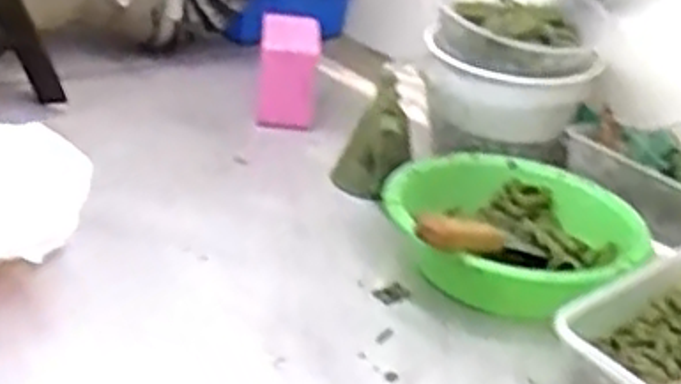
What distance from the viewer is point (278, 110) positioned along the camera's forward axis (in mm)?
1041

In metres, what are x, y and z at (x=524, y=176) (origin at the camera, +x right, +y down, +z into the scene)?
(0.157, -0.014, 0.876)

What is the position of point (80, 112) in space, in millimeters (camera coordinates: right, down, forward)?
(-265, -81, 1037)

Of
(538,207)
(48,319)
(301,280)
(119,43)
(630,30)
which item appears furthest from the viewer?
(119,43)

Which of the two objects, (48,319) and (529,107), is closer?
(48,319)

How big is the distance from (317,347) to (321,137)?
390 mm

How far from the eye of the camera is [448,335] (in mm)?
741

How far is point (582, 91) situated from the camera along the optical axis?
948mm

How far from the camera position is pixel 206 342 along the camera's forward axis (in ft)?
2.261

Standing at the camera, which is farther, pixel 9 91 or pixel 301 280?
pixel 9 91

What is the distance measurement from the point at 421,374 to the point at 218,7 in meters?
0.610

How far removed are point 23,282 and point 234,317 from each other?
6.08 inches

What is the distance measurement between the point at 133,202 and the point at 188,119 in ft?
0.685

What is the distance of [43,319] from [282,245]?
220 mm

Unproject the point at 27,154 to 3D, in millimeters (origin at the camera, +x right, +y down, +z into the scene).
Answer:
(-213, -25, 692)

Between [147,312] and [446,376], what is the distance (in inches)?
8.32

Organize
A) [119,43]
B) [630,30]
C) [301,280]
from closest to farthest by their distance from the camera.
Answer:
1. [301,280]
2. [630,30]
3. [119,43]

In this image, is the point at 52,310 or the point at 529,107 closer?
the point at 52,310

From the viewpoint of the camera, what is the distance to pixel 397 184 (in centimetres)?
82.2

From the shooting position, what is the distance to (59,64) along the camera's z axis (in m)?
1.117

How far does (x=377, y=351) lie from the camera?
71.5cm

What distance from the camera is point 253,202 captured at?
0.919 meters
